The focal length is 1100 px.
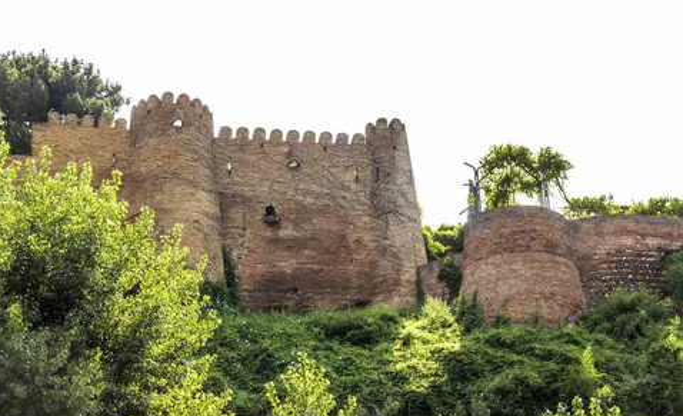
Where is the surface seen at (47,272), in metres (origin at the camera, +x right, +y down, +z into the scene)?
(-5.37, 1.18, 19.93)

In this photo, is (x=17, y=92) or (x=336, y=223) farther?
(x=17, y=92)

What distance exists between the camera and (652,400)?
25.8 meters

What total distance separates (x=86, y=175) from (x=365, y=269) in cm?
1342

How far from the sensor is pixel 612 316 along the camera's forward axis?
30038 mm

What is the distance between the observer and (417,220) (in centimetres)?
3554

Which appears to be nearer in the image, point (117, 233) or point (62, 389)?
point (62, 389)

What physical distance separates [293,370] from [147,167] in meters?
11.7

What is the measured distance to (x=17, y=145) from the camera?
41.2 m

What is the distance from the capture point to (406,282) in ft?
110

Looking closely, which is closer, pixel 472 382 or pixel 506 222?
pixel 472 382

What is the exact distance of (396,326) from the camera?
96.7ft

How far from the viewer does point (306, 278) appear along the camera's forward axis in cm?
3354

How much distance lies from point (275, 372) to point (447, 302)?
8.12 m

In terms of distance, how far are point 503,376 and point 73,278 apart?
10384mm

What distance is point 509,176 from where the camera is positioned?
40.9 meters

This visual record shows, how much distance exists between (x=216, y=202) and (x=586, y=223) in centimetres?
1123

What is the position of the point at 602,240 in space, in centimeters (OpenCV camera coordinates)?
(777, 98, 3293)

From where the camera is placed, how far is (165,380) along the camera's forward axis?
20.6m

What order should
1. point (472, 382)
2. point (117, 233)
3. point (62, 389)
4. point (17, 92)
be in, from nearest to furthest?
point (62, 389), point (117, 233), point (472, 382), point (17, 92)

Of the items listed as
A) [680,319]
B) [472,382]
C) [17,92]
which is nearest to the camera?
[472,382]

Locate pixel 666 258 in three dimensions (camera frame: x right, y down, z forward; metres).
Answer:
(9.70, 1.49, 33.01)

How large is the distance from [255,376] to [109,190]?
6.42 meters
